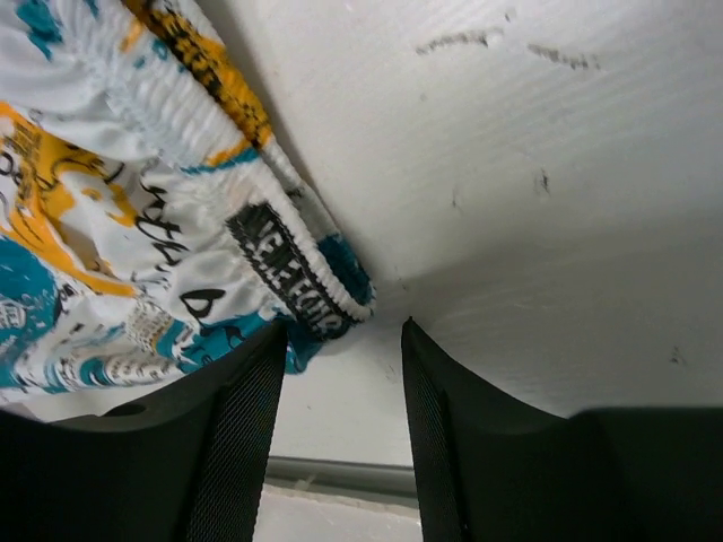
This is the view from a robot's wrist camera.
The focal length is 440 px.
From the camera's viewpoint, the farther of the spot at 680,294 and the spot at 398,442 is the spot at 398,442.
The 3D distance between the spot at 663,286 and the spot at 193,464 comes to 10.3 cm.
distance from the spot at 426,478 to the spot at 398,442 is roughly 10.8 cm
